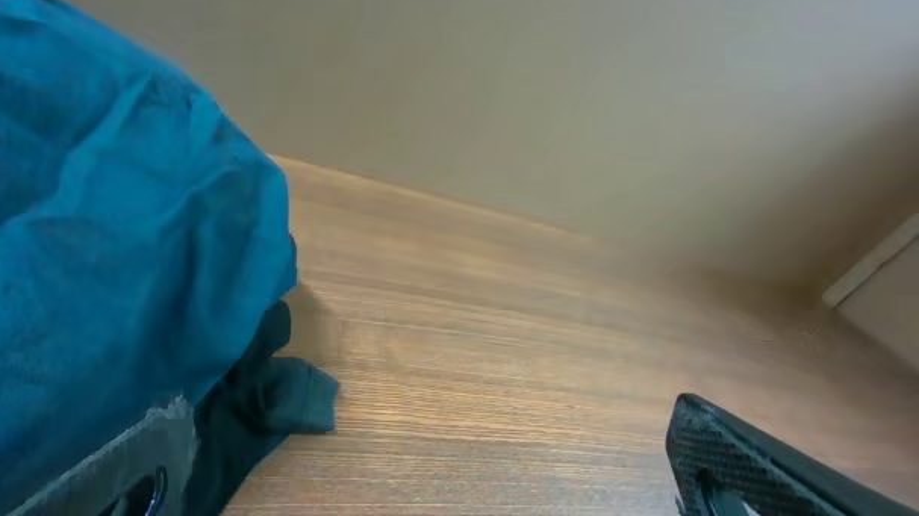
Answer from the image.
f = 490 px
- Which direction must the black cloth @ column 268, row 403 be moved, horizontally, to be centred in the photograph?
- right
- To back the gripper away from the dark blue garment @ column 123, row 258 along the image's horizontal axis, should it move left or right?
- right
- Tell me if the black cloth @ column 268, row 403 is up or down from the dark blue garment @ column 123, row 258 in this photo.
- down
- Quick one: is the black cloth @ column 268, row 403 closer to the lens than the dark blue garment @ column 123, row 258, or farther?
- farther
